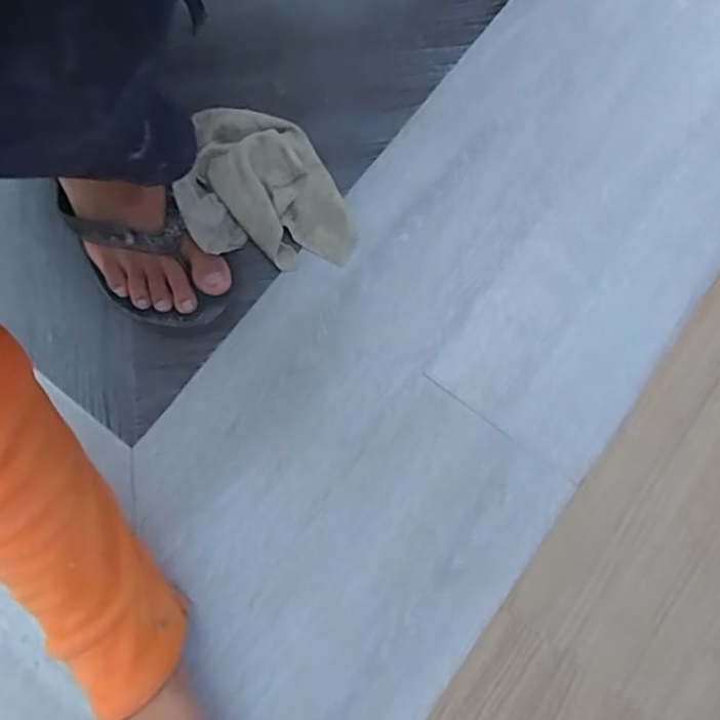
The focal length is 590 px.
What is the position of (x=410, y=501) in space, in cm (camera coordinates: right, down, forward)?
(4.0, 11.2, 47.2)

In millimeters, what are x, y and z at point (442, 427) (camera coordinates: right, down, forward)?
(68, 55, 486)

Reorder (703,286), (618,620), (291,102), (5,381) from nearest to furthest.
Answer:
1. (5,381)
2. (618,620)
3. (703,286)
4. (291,102)

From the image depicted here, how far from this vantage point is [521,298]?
0.513 m

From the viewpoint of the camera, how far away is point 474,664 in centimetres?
44.1

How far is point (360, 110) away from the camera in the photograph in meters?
0.566

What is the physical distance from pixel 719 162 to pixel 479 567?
0.421m

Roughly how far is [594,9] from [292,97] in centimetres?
31.5

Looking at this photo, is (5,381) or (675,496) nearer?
(5,381)

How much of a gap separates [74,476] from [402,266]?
0.305 meters

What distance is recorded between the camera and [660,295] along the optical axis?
1.671ft

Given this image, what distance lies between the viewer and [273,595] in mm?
456

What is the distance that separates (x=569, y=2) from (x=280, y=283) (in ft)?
1.350

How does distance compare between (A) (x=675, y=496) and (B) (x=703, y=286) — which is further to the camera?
(B) (x=703, y=286)

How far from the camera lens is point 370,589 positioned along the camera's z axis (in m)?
0.455

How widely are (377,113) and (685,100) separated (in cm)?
28.8

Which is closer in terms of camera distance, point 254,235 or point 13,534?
point 13,534

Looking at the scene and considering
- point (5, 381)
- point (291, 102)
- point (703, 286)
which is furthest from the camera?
point (291, 102)

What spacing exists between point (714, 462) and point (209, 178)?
0.478 metres

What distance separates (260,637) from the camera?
44.8 cm

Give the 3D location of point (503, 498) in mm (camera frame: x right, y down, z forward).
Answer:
(113, 110, 468)

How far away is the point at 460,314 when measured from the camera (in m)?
0.509

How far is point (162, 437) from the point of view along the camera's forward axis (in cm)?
48.9
